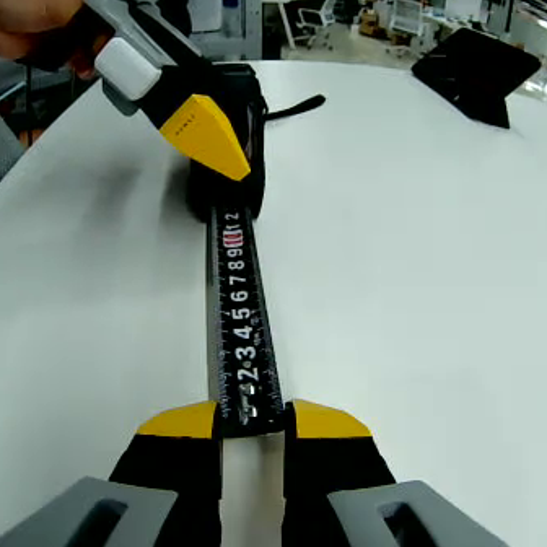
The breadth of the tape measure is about two centimetres.
